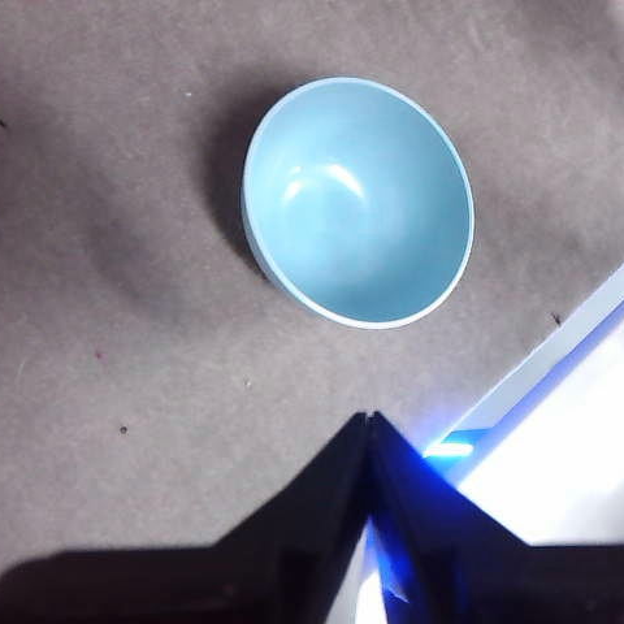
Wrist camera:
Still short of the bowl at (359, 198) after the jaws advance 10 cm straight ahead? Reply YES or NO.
YES

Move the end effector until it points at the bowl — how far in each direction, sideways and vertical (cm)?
left by 0.5, up by 1.6

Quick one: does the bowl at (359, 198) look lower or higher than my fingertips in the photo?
higher

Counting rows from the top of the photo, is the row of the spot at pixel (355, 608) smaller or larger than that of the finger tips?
larger

